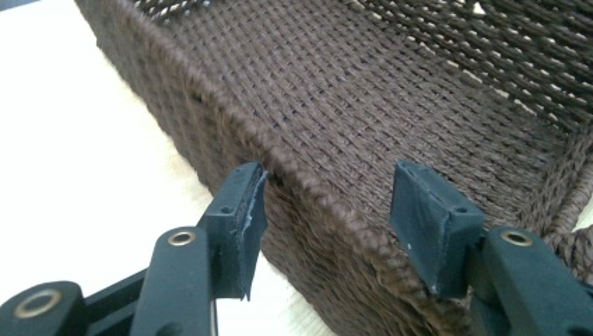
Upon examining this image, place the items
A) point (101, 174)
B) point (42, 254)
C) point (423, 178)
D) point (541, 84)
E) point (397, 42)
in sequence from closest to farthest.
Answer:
1. point (423, 178)
2. point (42, 254)
3. point (101, 174)
4. point (541, 84)
5. point (397, 42)

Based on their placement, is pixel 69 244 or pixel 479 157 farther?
pixel 479 157

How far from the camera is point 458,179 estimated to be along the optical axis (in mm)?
227

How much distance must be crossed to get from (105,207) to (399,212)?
0.206 meters

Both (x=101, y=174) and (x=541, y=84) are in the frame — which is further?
(x=541, y=84)

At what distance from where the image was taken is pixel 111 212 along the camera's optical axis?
0.212 meters

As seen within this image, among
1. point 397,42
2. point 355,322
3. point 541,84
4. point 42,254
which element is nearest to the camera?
point 355,322

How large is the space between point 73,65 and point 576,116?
0.446 m

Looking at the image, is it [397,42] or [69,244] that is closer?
[69,244]

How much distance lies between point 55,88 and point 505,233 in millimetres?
340

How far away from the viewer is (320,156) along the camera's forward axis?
0.235 metres

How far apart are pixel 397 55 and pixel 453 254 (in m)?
0.274

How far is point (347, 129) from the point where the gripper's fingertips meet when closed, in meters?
0.144

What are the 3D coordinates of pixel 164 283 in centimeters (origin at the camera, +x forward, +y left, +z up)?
(5.5, 2.4, -2.1)

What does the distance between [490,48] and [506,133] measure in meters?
0.083

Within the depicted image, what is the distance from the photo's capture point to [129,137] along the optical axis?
0.803 ft

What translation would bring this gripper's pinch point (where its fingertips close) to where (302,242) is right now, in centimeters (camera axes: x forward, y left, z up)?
(1.4, 0.7, -2.4)

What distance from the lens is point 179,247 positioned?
0.065 meters

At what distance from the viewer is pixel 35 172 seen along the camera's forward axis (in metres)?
0.224

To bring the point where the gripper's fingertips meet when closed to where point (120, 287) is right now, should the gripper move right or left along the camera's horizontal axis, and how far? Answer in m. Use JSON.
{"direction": "left", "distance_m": 0.046}

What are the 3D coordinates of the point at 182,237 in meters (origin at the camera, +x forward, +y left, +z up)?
(0.068, 0.026, -0.016)

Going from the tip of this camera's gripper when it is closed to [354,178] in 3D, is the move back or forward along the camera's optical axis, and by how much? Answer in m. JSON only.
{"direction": "forward", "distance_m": 0.111}

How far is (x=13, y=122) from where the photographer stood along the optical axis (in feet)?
0.807

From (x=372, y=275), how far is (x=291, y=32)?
0.283 m

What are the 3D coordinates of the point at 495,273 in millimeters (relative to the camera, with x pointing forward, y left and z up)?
(60, -40, -21)

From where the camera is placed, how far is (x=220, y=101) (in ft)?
0.386

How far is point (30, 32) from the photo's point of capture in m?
0.303
